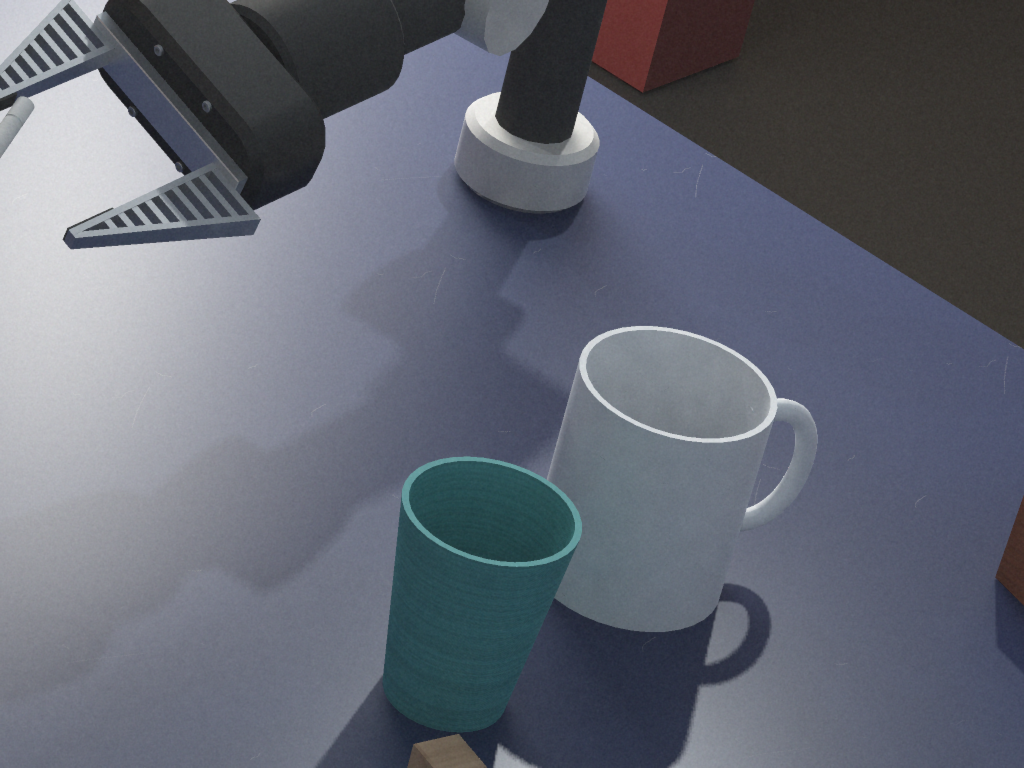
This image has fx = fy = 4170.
I'm checking: the cup near column 471, row 587 further than 1 meter from the camera? Return a boolean.
Answer:
true
Say whether the mug near column 664, row 482 is located less than 0.8 meters from the camera that shot this. Return a boolean.
Answer:
false
Compute the depth of the spot at pixel column 264, row 222 in camera coordinates. I need it in m. Number only.
Answer:
2.05
Determine the distance from the cup near column 471, row 587 to the spot at pixel column 990, row 360. I need it in m. Number only.
Answer:
0.49
Guess how far the spot at pixel column 590, row 533 is from the lens. I need it in m. Number only.
Answer:
1.82
What is the distance between the camera and the spot at pixel column 990, row 360? I need it in m. Number only.
Answer:
2.10
